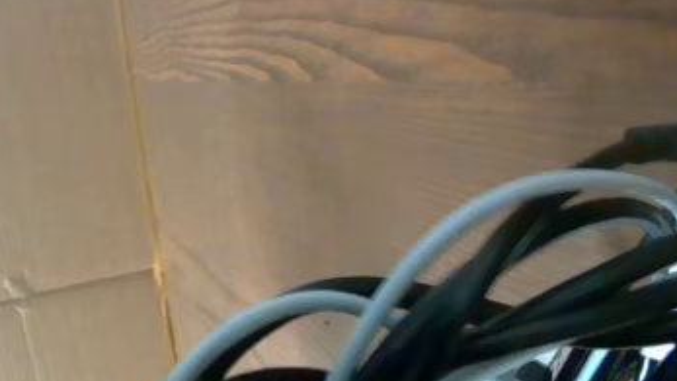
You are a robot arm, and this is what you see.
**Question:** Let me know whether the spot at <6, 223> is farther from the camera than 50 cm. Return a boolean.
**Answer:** True

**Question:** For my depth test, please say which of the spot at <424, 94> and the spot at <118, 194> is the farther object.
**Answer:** The spot at <118, 194>

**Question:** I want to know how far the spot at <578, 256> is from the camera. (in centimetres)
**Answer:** Approx. 21.0 cm

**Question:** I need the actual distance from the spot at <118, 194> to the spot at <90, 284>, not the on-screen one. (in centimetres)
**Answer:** Approx. 12.5 cm

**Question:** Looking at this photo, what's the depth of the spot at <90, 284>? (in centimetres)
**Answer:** Approx. 83.3 cm

